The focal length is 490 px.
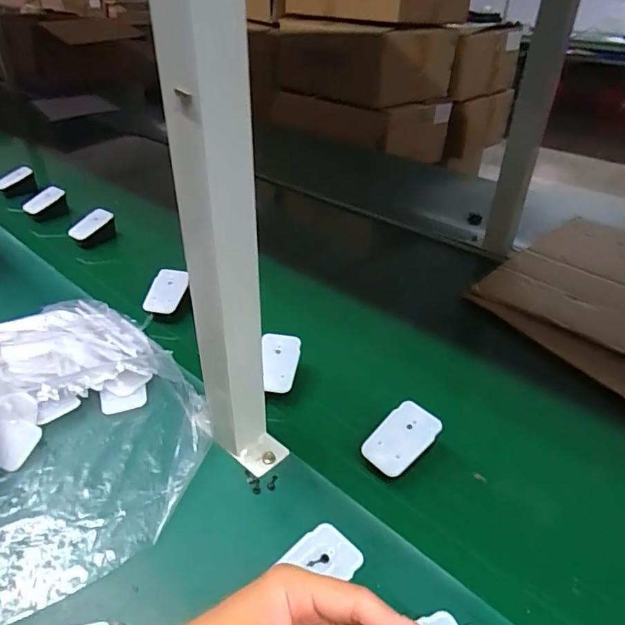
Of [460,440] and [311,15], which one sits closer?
[460,440]

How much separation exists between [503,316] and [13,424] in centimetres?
55.4

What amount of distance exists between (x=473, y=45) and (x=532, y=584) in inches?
65.23

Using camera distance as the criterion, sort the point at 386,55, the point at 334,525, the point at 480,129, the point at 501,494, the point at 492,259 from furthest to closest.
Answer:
the point at 480,129
the point at 386,55
the point at 492,259
the point at 501,494
the point at 334,525

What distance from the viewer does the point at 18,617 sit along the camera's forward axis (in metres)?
0.332

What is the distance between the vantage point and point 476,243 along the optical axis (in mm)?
796

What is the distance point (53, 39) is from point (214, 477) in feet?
6.555

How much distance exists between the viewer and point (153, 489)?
41.0 cm

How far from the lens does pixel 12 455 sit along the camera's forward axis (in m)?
0.438

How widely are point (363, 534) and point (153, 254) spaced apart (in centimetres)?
64.7

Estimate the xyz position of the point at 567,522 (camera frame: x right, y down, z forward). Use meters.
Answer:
(0.207, 0.170, 0.396)

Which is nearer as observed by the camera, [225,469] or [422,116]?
[225,469]

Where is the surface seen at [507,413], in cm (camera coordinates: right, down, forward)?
(19.3, 10.0, 48.4)

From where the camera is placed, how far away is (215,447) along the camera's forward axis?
44.0cm

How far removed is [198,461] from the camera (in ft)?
1.414

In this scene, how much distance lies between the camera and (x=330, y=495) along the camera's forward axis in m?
0.402

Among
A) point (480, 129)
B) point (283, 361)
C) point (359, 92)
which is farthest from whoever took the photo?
point (480, 129)

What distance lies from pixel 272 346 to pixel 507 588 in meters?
0.300

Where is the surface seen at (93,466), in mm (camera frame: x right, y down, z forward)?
(-193, 136, 430)

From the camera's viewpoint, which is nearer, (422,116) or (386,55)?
(386,55)

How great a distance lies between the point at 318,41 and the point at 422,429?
4.445ft

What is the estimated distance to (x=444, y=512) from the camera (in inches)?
16.28

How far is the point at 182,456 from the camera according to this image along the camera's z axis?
1.409 feet
